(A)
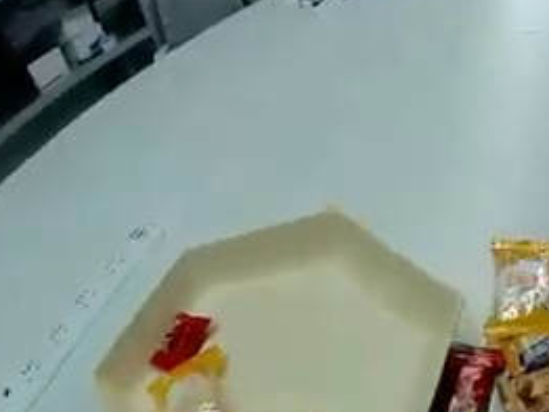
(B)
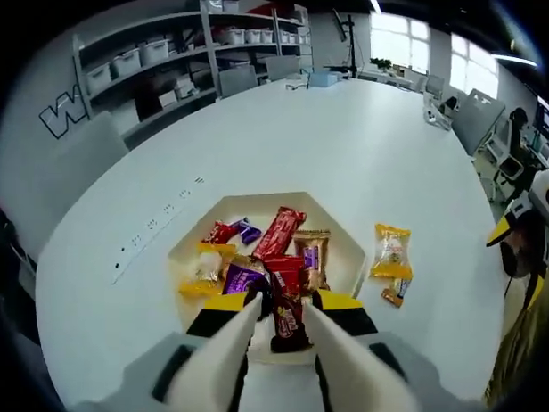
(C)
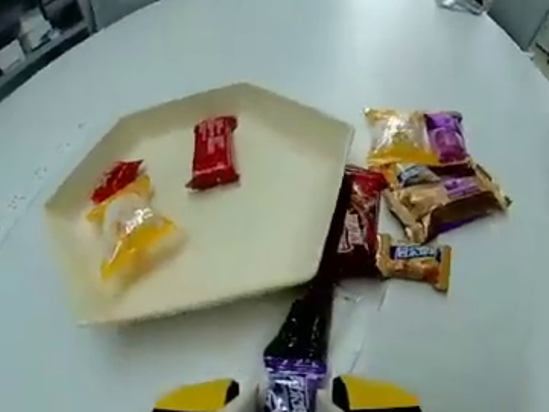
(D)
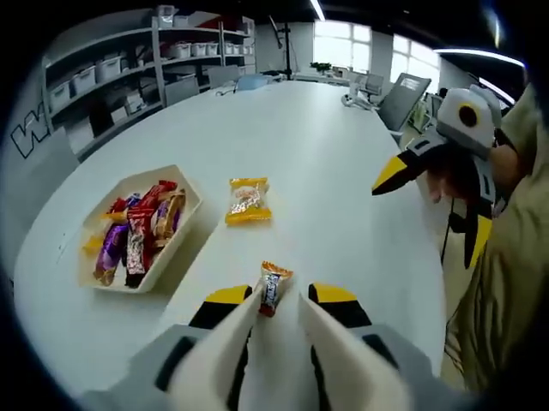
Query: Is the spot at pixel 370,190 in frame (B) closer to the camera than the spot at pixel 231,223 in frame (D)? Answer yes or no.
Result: no
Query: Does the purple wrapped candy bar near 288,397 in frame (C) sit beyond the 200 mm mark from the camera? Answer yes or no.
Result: no
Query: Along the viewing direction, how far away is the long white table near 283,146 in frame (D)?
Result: about 330 mm
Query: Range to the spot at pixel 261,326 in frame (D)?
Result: about 120 mm
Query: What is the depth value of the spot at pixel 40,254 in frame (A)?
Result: about 471 mm
